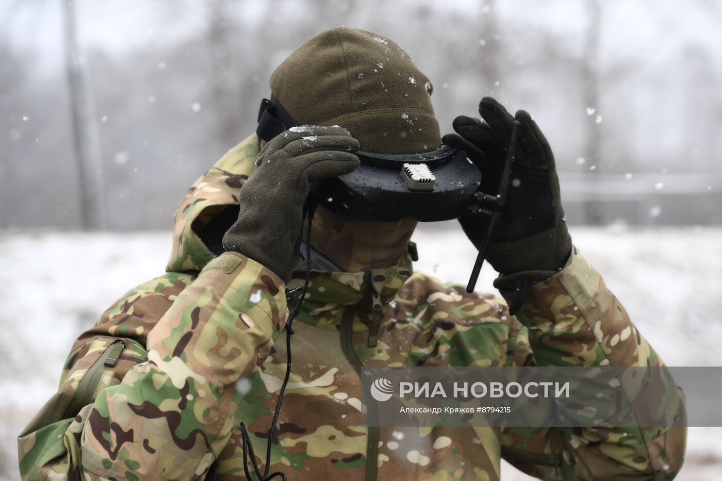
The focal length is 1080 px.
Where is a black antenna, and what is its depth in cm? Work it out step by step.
Location: (494, 205)
Edges: (468, 291), (518, 120)
Span in pixels = √((518 - 468)² + (291 - 120)²) = 178 px
Physical span ≈ 19.7 cm
Depth = focal length × physical span / span in pixels = 1080 × 19.7 / 178 = 119.5 cm
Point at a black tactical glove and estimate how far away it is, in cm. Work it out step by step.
Location: (525, 199)
Edges: (488, 97), (539, 280)
Span in pixels = √((539 - 488)² + (280 - 97)²) = 190 px
Physical span ≈ 21.4 cm
Depth = focal length × physical span / span in pixels = 1080 × 21.4 / 190 = 121.6 cm
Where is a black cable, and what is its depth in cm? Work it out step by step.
Location: (286, 378)
Edges: (258, 477), (314, 202)
Span in pixels = √((314 - 258)² + (477 - 202)²) = 281 px
Physical span ≈ 29.0 cm
Depth = focal length × physical span / span in pixels = 1080 × 29.0 / 281 = 111.5 cm
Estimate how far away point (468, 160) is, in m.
1.208
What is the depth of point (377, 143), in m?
1.162
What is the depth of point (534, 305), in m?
1.214
